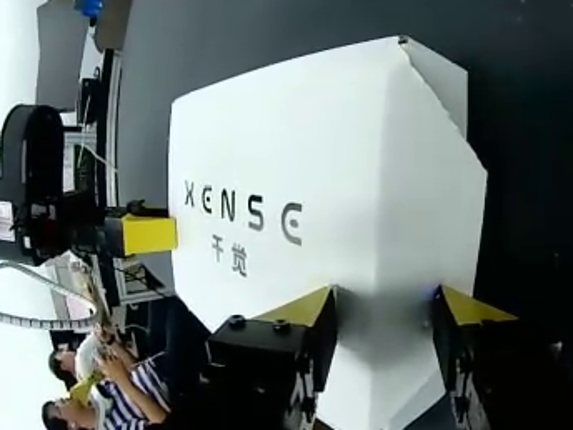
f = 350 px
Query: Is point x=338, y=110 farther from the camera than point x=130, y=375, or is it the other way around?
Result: Point x=130, y=375.
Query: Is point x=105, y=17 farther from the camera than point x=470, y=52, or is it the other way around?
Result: Point x=105, y=17.
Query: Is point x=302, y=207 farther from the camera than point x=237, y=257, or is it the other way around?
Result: Point x=237, y=257.
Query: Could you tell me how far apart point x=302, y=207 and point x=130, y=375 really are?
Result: Roughly 156.6 cm.
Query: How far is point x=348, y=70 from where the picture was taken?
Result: Roughly 10.3 cm.
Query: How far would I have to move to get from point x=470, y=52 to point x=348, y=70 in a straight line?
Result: Roughly 4.8 cm.
